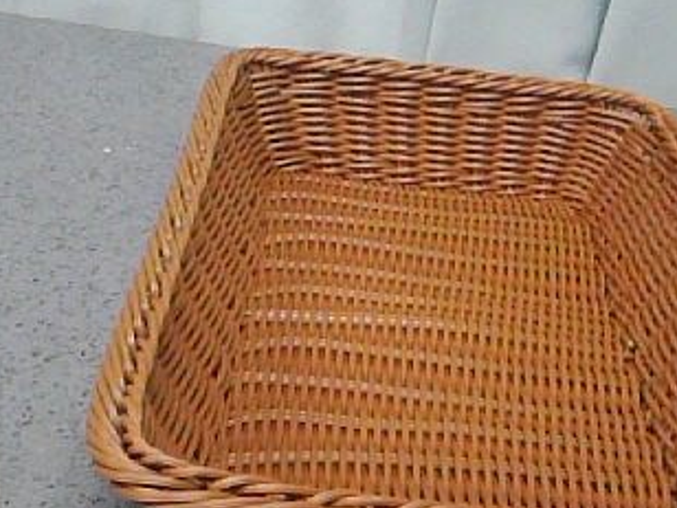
So how far away from us is the spot at pixel (20,5) in this picture? Roughly is fine. Answer: around 746 millimetres
Please compute the straight-line distance between the spot at pixel (165,7) and the spot at pixel (280,322). Roughly is fine. Answer: around 359 millimetres
How far back from the lens is the spot at pixel (645,232)? Roughly is fine. Answer: around 512 millimetres
